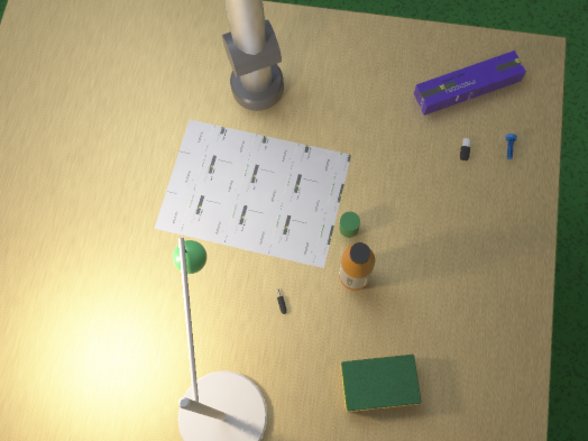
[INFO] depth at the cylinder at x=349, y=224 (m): 1.2
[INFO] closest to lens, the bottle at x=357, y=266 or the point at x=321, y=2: bottle at x=357, y=266
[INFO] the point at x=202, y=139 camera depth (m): 1.3
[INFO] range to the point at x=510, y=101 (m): 1.3
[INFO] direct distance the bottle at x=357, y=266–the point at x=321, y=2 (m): 1.4
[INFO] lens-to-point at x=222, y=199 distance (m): 1.2
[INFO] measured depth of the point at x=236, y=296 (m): 1.2
